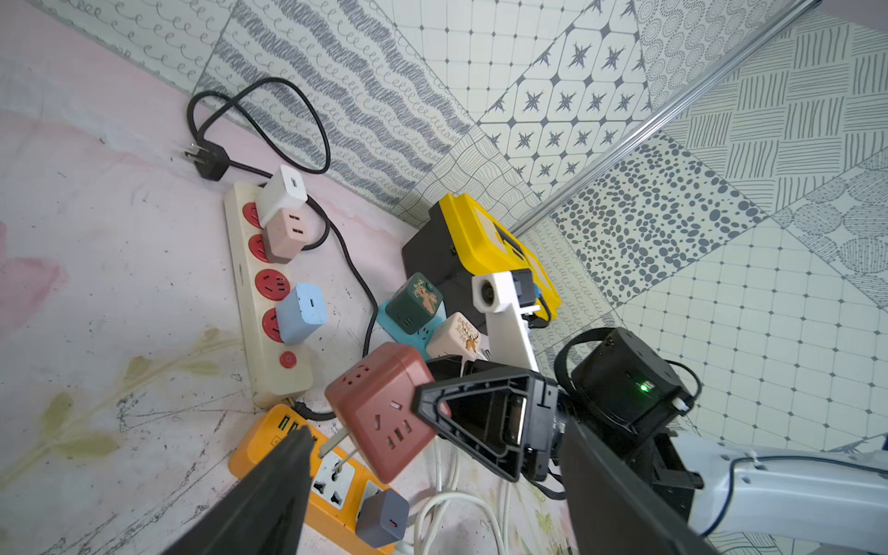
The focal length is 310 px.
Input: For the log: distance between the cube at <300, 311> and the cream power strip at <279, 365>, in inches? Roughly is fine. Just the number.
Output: 2
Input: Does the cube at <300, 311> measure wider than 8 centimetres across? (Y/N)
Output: N
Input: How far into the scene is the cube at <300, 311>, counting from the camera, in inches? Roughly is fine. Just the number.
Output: 11
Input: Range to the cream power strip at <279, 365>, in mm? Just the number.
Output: 296
